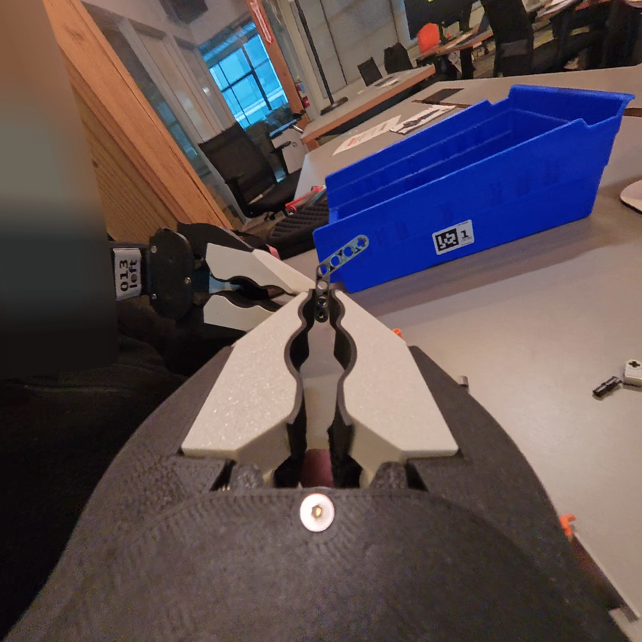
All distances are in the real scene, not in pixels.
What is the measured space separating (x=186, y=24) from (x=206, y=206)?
6085mm

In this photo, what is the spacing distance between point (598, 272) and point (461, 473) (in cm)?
28.3

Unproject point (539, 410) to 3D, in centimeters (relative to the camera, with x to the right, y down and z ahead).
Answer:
(14.4, 5.9, 18.6)

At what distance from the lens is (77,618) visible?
0.127 feet

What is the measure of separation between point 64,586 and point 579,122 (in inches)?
14.65

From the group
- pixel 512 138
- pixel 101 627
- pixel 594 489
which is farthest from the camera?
pixel 512 138

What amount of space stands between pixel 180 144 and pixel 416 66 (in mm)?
4036

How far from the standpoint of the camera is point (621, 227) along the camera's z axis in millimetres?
262

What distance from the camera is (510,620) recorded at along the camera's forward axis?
1.53 inches

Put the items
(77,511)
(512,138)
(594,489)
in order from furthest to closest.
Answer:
(512,138)
(77,511)
(594,489)

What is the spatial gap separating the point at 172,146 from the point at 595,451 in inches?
31.66

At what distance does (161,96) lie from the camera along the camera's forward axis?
3592mm

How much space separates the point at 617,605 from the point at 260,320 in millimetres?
211

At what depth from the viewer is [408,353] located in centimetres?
9.1

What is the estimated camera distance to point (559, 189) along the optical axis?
269mm

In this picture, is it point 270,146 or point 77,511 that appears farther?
point 270,146

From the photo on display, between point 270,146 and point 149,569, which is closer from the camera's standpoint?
point 149,569

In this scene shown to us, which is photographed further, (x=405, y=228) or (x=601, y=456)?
(x=405, y=228)

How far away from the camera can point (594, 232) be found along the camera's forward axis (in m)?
0.271

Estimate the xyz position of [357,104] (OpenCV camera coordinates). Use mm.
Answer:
(219, -1296, 1671)

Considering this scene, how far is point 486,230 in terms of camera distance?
0.997ft

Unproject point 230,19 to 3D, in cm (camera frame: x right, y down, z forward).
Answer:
(-142.3, -473.0, 436.6)

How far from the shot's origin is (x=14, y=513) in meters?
0.179
